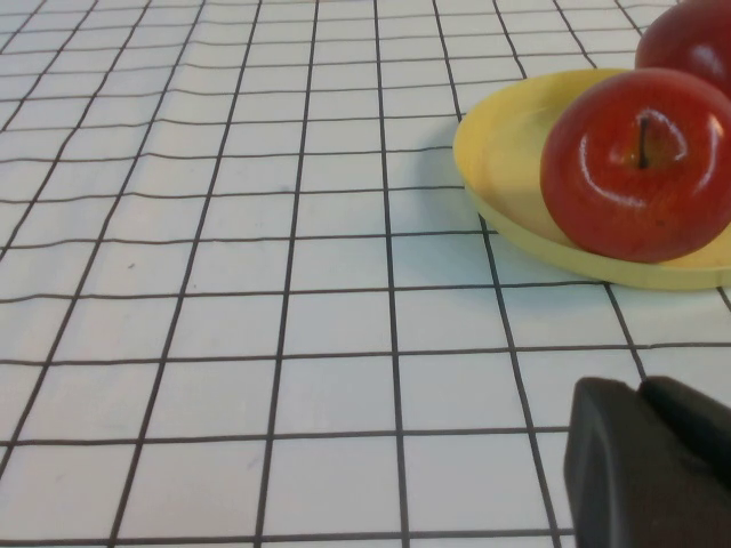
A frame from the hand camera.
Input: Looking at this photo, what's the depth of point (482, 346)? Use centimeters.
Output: 27.9cm
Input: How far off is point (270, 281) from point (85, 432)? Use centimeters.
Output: 10.0cm
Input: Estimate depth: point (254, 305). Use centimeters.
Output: 30.4cm
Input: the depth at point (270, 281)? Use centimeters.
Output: 31.5cm
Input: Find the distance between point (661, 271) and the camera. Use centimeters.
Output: 27.9cm
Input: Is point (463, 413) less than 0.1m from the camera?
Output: no
